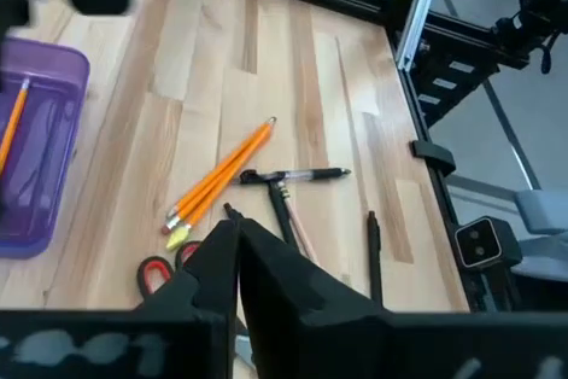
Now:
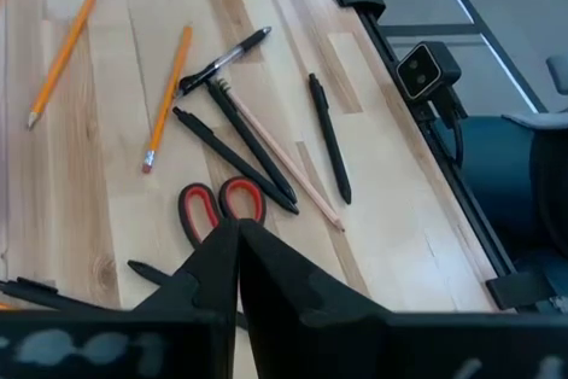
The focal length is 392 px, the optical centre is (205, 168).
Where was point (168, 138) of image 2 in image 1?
hidden
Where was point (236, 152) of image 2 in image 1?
hidden
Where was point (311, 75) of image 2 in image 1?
[371, 212]
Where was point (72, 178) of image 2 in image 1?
[128, 240]
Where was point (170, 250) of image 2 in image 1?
hidden
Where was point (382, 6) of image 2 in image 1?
[453, 167]
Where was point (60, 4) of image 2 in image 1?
[165, 81]
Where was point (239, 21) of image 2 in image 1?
[316, 143]
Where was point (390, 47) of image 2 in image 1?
[452, 208]
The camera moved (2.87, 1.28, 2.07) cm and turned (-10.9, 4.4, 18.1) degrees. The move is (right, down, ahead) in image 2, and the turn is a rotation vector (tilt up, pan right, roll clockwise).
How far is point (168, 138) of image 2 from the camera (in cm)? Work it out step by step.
Match in image 1: hidden, so can't triangulate
Estimated depth ≈ 35.0 cm
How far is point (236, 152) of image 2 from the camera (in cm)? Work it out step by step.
Match in image 1: hidden, so can't triangulate
Estimated depth ≈ 35.5 cm
